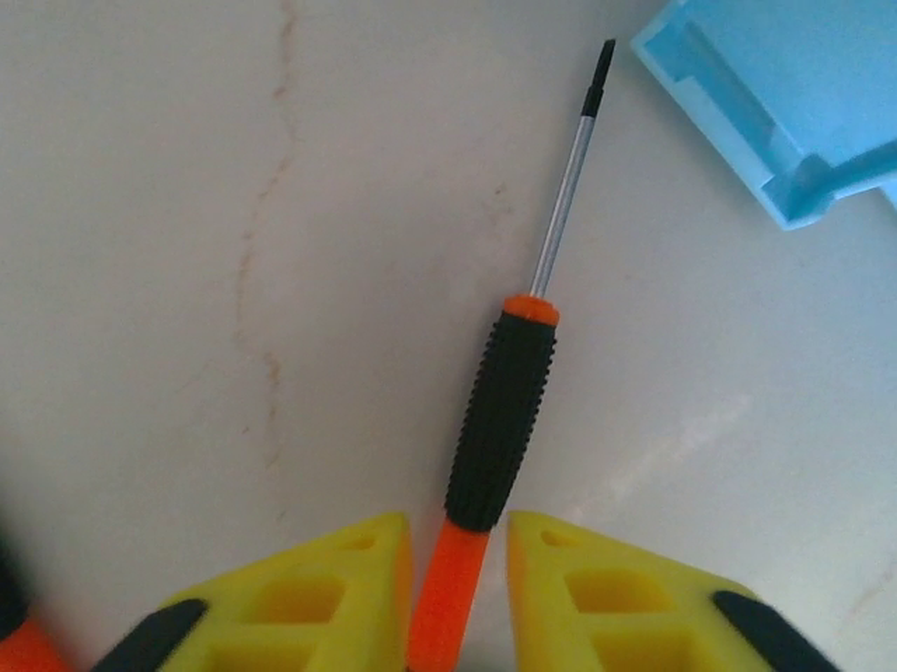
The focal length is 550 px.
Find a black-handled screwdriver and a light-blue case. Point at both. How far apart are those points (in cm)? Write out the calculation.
Black-handled screwdriver: at (503, 422), depth ~ 10.5 cm
Light-blue case: at (785, 100), depth ~ 9.3 cm
Difference across the image ~ 7.4 cm
Depth difference = 10.5 - 9.3 = 1.2 cm
Distance = sqrt(difference across the image**2 + depth difference**2) = sqrt(7.4**2 + 1.2**2) = 7.5 cm
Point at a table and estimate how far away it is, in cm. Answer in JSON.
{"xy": [170, 279], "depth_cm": 10.4}
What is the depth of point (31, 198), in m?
0.10
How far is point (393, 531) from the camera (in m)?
0.08
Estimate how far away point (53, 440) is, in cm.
10.6
